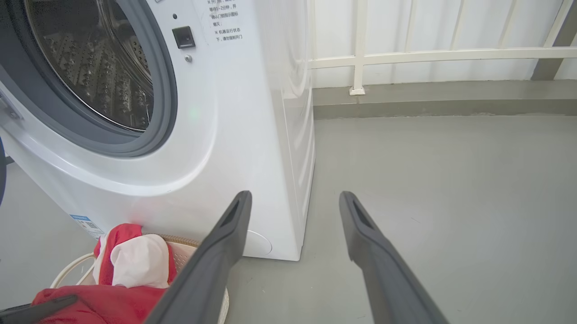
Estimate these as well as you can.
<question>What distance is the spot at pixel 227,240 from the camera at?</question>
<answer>Approximately 8.0cm.</answer>
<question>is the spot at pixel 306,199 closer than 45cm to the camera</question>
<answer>Nope.</answer>
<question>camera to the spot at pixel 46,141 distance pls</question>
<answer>Approximately 41.6cm.</answer>
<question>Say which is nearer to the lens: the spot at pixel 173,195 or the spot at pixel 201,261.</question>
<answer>The spot at pixel 201,261.</answer>
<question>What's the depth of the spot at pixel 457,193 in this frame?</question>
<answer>Approximately 62.2cm.</answer>
